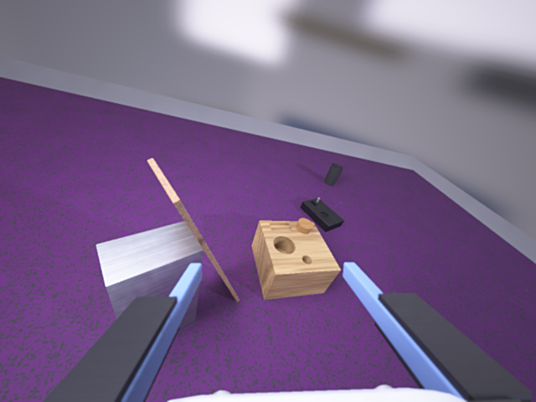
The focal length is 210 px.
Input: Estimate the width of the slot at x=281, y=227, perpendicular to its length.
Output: about 21 millimetres
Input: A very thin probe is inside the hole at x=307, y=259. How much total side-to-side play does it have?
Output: about 17 millimetres
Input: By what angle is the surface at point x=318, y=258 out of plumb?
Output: about 90 deg
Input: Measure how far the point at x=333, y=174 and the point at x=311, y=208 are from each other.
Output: about 213 millimetres
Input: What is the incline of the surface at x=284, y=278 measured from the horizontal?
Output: about 90 deg
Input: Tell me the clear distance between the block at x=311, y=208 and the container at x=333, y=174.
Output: about 148 millimetres
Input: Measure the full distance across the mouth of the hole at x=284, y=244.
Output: about 38 millimetres
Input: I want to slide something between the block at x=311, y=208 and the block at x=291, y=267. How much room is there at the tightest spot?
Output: about 90 millimetres
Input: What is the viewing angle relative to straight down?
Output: about 55 deg
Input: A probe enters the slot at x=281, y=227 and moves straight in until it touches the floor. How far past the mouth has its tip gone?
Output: about 4 millimetres
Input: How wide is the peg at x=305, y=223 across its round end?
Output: about 29 millimetres
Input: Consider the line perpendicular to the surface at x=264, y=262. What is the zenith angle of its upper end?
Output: about 90 deg
